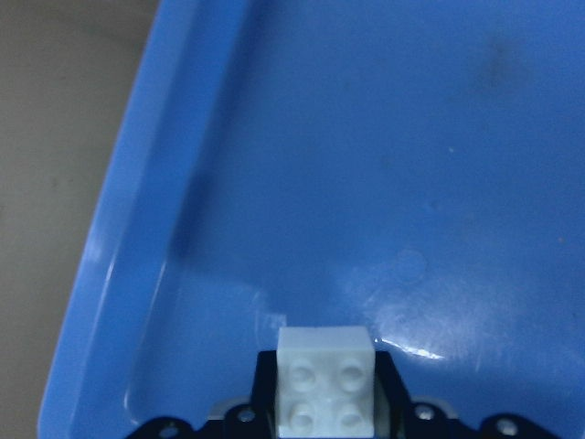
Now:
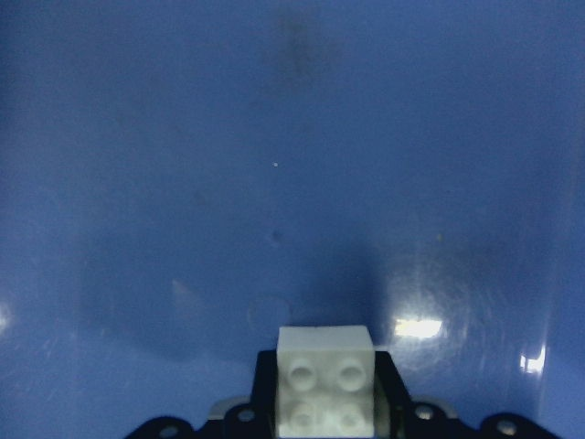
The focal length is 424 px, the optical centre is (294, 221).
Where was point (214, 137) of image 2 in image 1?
[411, 116]
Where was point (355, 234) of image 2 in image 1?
[495, 221]
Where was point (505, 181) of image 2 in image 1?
out of view
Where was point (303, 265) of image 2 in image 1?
[448, 234]
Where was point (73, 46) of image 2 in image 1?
[329, 19]
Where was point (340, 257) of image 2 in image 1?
[478, 236]
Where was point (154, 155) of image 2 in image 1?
[362, 117]
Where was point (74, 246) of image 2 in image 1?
[280, 169]
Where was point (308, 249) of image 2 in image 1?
[455, 222]
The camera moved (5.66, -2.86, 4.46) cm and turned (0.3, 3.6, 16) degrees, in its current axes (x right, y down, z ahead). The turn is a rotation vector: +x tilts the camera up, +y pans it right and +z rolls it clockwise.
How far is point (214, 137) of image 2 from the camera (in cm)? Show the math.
In image 1: (411, 116)
Lens distortion: small
With the camera's turn undone = (411, 116) rotated by (-0.3, -3.6, -16) degrees = (351, 96)
Disparity in x = 351 − 214 = 137 px
Pixels from centre = 351 − 294 = 57 px
Depth = (focal length × move right − pixels from centre × move ahead) / disparity = (424 × 5.66 − 57 × 4.46) / 137 = (2399.84 − 254.22) / 137 = 2145.62 / 137 = 15.7 cm
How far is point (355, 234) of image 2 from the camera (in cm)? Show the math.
In image 1: (495, 221)
Lens distortion: small
With the camera's turn undone = (495, 221) rotated by (-0.3, -3.6, -16) degrees = (456, 173)
Disparity in x = 456 − 355 = 101 px
Pixels from centre = 456 − 294 = 162 px
Depth = (focal length × move right − pixels from centre × move ahead) / disparity = (424 × 5.66 − 162 × 4.46) / 101 = (2399.84 − 722.52) / 101 = 1677.32 / 101 = 16.6 cm
